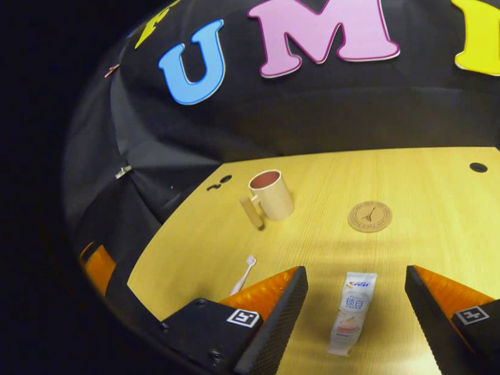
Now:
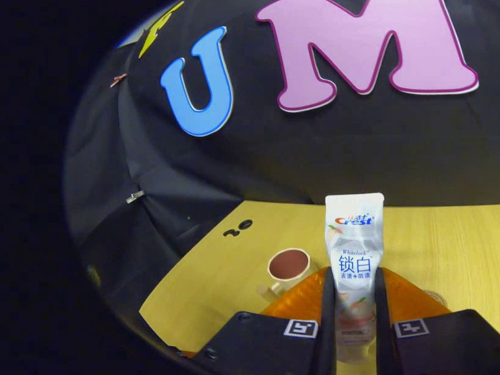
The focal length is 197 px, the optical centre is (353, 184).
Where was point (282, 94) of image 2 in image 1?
[264, 65]
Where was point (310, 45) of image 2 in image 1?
[285, 33]
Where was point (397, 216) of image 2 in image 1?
[350, 157]
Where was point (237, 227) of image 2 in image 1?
[218, 181]
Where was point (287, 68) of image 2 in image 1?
[268, 49]
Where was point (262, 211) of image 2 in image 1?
[240, 167]
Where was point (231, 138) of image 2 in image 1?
[218, 102]
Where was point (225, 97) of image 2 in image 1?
[219, 71]
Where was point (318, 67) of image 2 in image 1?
[289, 47]
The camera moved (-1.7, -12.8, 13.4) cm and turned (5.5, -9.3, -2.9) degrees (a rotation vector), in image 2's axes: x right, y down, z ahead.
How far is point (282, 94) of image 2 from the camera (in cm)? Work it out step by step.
Same point in image 1: (264, 65)
Lens distortion: too large to triangulate
Depth ≈ 32.3 cm
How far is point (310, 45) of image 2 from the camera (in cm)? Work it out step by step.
Same point in image 1: (285, 33)
Lens distortion: too large to triangulate
Depth ≈ 25.4 cm
